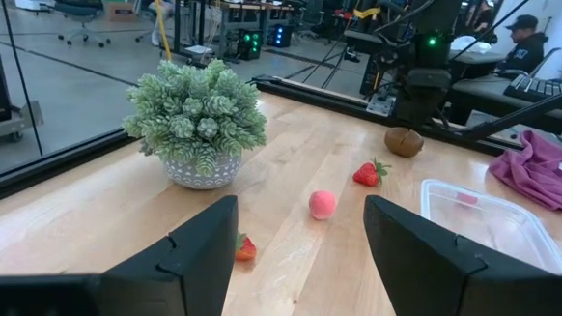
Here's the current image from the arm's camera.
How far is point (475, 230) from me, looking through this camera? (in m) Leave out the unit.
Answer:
0.387
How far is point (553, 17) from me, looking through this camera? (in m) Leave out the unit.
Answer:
3.193
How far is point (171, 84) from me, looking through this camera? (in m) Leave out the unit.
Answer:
0.311
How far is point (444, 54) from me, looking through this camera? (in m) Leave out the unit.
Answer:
0.447
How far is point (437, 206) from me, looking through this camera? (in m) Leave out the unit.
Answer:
0.416
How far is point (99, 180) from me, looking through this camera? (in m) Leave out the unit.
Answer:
0.356
